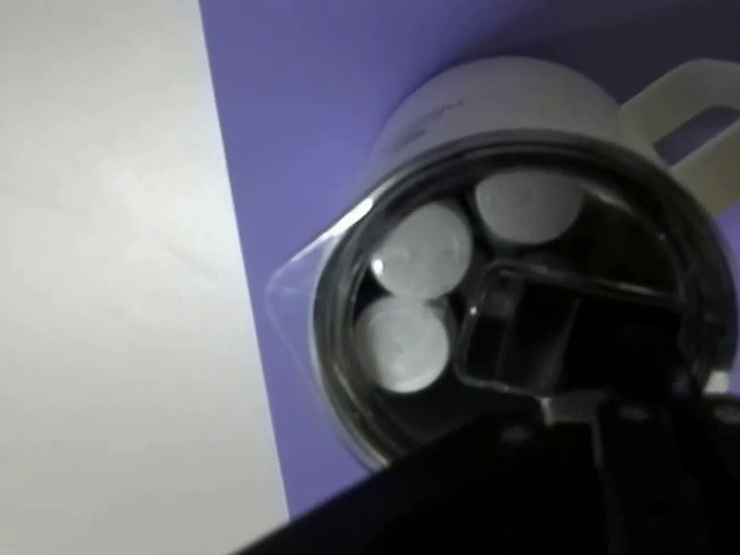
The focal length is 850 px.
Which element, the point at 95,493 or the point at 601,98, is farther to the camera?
the point at 95,493

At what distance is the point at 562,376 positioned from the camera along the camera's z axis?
0.570 ft

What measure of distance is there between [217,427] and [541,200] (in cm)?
17.6

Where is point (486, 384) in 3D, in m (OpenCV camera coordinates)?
(0.025, 0.023, 0.178)

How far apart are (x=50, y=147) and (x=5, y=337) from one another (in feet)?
0.23

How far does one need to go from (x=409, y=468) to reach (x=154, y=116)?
0.18 meters

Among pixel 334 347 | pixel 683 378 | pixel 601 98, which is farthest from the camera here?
pixel 601 98

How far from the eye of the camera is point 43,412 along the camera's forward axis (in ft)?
1.00

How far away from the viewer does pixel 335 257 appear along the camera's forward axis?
0.17 meters

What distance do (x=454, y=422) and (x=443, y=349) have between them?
0.02 meters

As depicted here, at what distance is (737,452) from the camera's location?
11.2 centimetres

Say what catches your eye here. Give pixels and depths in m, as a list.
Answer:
- lid (450,399): 0.185 m

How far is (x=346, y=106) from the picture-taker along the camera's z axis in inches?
9.89

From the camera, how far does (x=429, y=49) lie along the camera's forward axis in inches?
9.53

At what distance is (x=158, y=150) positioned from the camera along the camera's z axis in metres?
0.27

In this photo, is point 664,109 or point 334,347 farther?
point 664,109

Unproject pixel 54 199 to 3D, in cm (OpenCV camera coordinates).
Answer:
(-9.5, -2.4, 27.5)

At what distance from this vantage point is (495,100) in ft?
0.60
